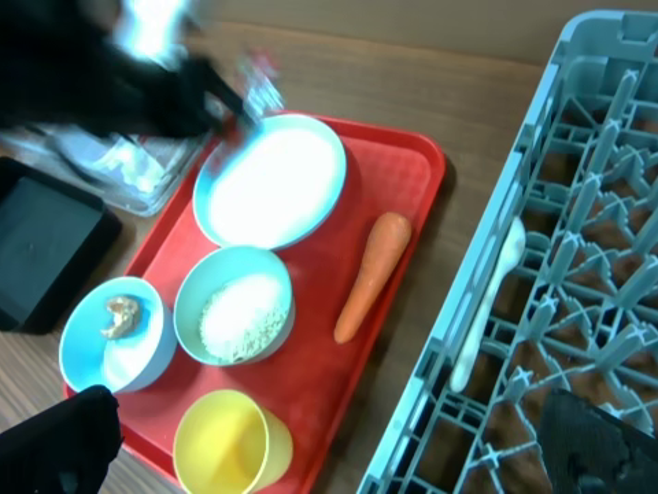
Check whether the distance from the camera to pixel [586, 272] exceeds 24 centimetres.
yes
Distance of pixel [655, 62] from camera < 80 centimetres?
yes
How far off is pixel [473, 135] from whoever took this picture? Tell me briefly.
47.8 centimetres.
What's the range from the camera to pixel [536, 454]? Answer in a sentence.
The camera is 32.7 centimetres from pixel [536, 454].
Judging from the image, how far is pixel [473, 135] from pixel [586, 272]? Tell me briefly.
Looks like 18.8 centimetres.
